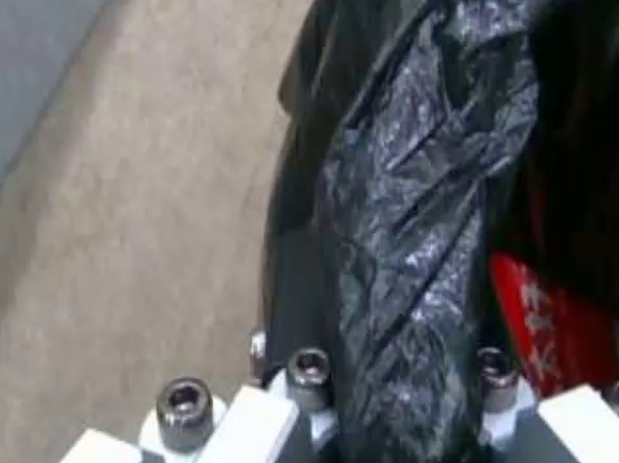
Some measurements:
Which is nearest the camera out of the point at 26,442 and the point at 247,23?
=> the point at 26,442
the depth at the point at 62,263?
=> 0.484 m
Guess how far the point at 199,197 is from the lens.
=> 0.502 m
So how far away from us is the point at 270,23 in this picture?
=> 0.563 m
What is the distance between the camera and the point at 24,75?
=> 0.484 m
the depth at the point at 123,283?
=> 0.478 m
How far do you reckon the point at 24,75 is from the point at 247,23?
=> 0.188 m
